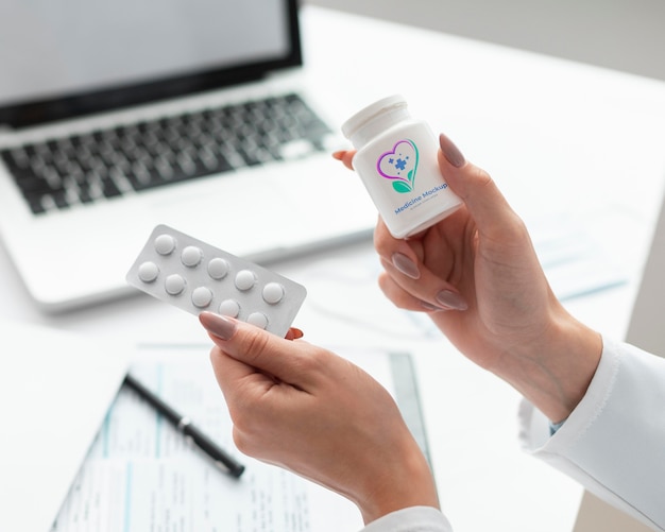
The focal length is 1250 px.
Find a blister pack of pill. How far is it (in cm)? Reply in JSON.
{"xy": [214, 280], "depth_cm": 66.0}
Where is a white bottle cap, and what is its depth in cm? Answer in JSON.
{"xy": [375, 120], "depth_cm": 63.6}
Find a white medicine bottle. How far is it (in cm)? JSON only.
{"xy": [399, 167], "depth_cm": 63.6}
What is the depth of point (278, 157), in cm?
90.7
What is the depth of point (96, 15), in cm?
90.8
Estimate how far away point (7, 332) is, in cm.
76.4
